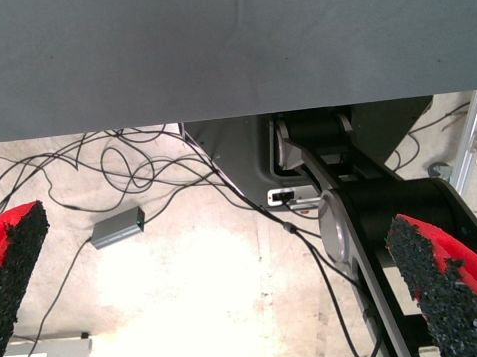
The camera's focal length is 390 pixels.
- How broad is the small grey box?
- 0.09 meters.
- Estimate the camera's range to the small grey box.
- 1.44 meters.
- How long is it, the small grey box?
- 0.21 meters.
